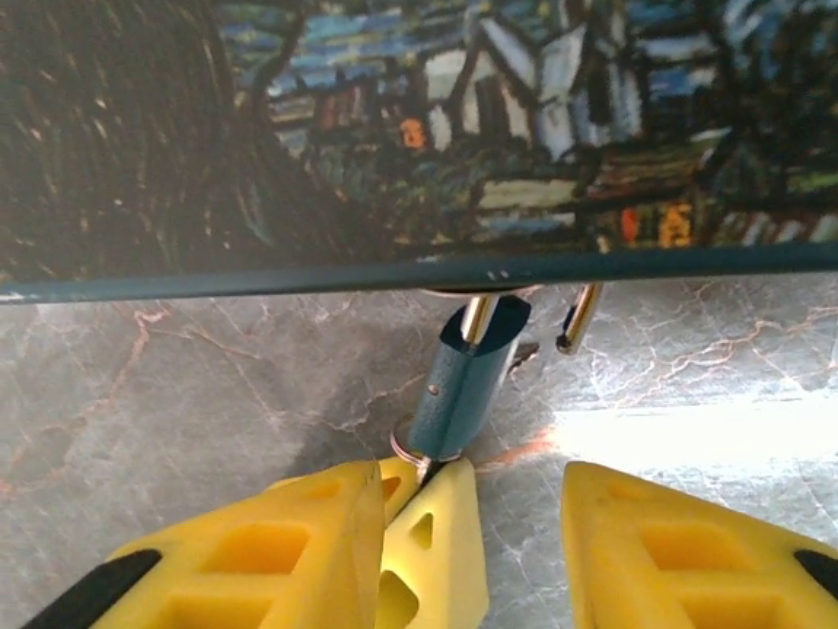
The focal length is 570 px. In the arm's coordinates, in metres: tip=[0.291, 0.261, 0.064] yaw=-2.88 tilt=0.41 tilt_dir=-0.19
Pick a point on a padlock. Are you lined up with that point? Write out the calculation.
Padlock: pixel (455, 386)
Where the gripper would land: (546, 372)
Gap right in the picture ≈ -0.004 m
Gap up in the picture ≈ 0.018 m (measured in the arm's xy plane; from this camera angle, the point appears below the landing spot)
Picture right, in the arm's axes = (cos(yaw), sin(yaw)) = (cos(-2.88), sin(-2.88)) = (-0.966, -0.259)
Picture up, in the arm's axes = (-sin(yaw), cos(yaw)) = (0.259, -0.966)
Move = gap right × picture right + gap up × picture up = -0.004 × (-0.966, -0.259) + 0.018 × (0.259, -0.966) = (0.009, -0.016) m
New position = tip + move = (0.291, 0.261) + (0.009, -0.016) = (0.300, 0.245) m
Distance to move = √(0.009² + (-0.016)²) = 0.018 m
Lined up (within 0.02 m)? 0.018 < 0.02, so yes
